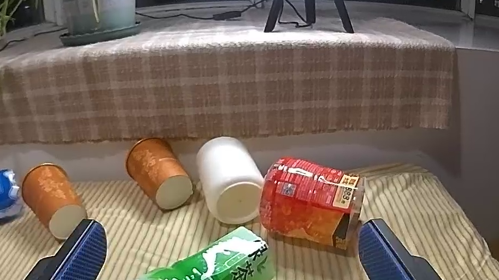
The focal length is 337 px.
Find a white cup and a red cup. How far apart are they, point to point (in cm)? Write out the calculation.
White cup: pixel (230, 179), depth ≈ 35.5 cm
Red cup: pixel (313, 203), depth ≈ 30.6 cm
Offset across the image ≈ 8.1 cm
Depth offset = 35.5 - 30.6 = 4.9 cm
Distance = √(offset across the image² + depth offset²) = √(8.1² + 4.9²) = 9.5 cm
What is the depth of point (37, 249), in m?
0.335
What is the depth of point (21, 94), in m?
0.432
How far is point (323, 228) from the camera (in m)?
0.302
